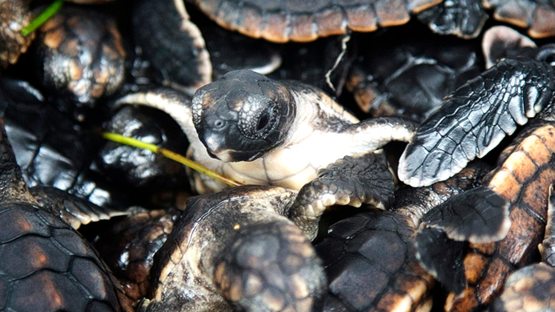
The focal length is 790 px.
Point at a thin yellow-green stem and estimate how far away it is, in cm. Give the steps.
Pixel: (169, 155)
Edges: (103, 132), (241, 184)
Apparent size = √((241 - 103)² + (184 - 132)²) = 147 px
True size ≈ 2.7 cm
Distance from the camera = focal length · true size / apparent size = 790 · 2.7 / 147 = 14.5 cm
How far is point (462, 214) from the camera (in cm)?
11.7
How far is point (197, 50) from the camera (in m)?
0.156
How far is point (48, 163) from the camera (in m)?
0.144
